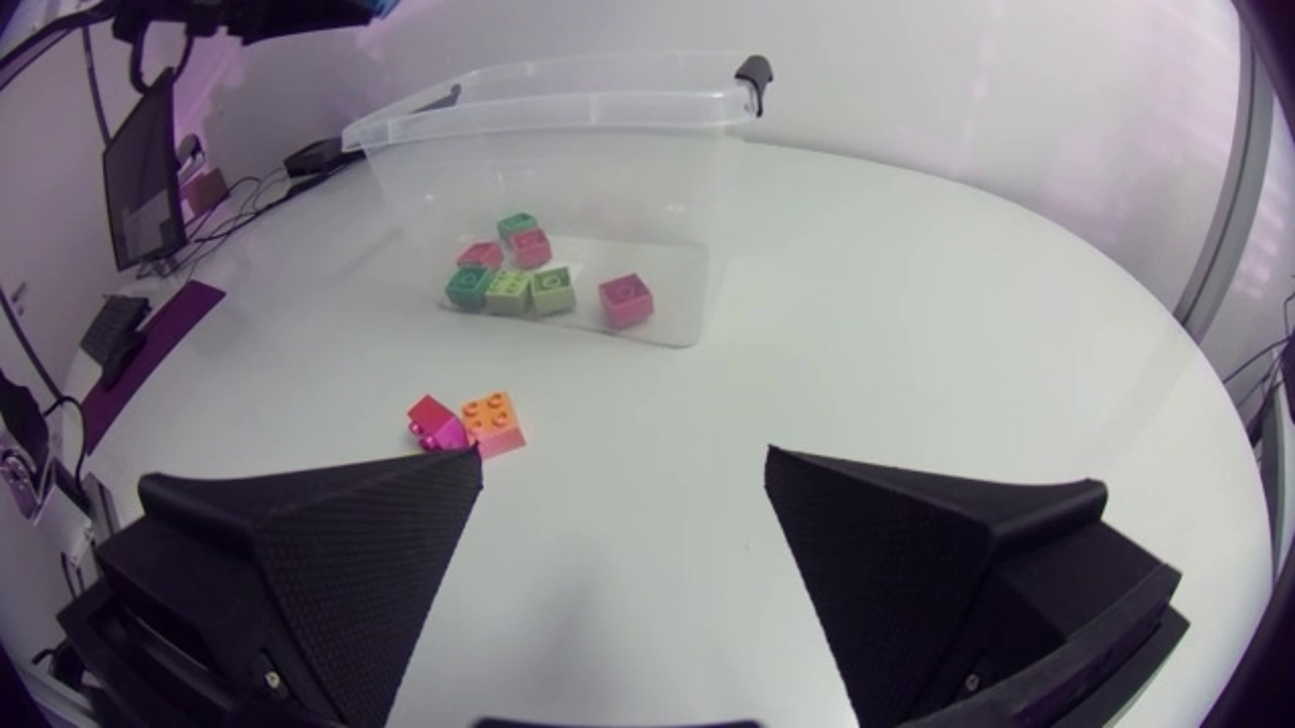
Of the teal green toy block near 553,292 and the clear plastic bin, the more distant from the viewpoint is the teal green toy block.
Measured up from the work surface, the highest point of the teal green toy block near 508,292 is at 0.042 m.
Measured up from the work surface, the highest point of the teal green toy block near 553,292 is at 0.050 m.
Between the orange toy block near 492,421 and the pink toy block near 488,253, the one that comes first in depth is the orange toy block.
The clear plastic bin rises 0.179 m from the work surface.
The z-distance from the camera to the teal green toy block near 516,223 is 0.286 m.
